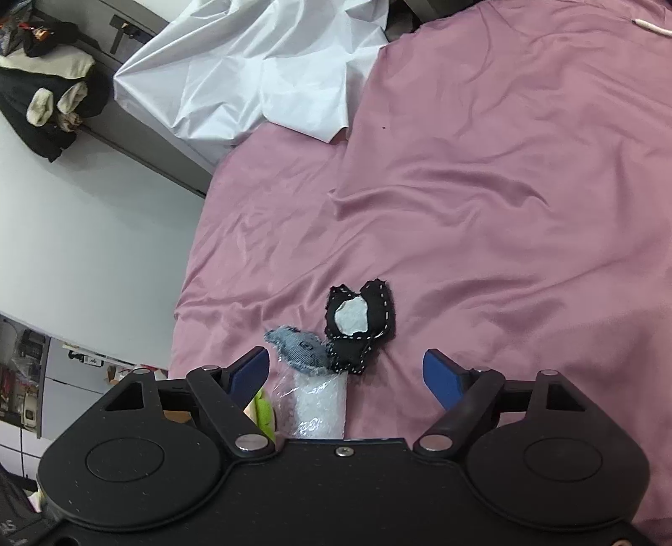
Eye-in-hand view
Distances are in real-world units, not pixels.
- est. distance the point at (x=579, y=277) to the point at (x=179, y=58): 0.791 meters
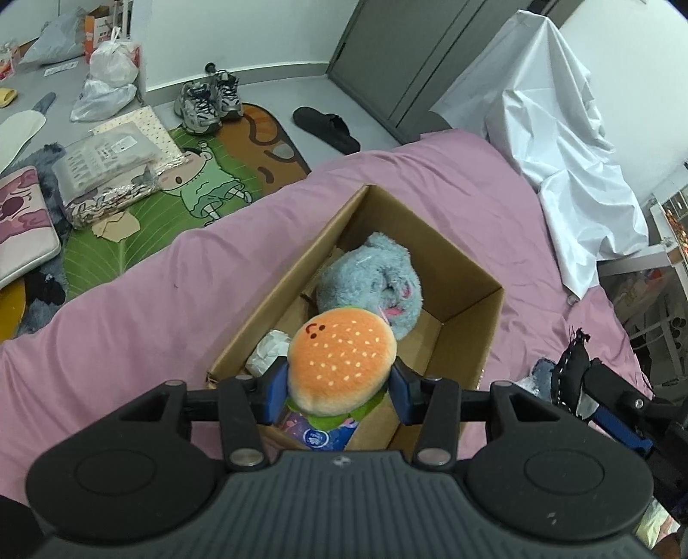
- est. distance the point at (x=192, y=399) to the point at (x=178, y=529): 0.054 meters
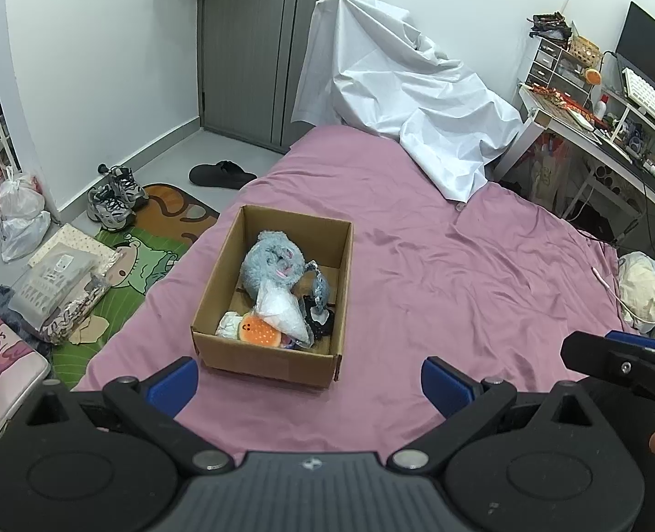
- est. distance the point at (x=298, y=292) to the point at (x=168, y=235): 0.817 meters
